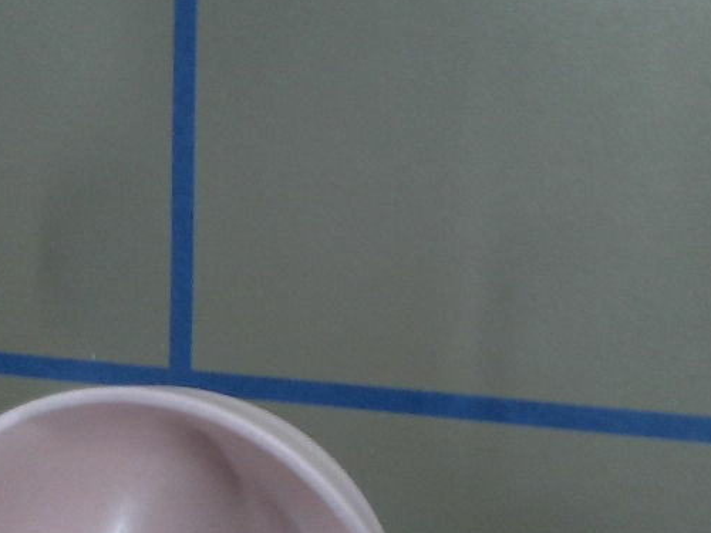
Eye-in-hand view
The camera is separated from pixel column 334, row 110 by 28 centimetres.
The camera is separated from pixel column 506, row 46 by 27 centimetres.
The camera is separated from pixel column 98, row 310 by 29 centimetres.
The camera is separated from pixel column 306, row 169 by 28 centimetres.
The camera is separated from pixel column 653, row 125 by 26 centimetres.
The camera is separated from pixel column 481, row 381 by 27 centimetres.
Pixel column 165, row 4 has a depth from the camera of 29 centimetres.
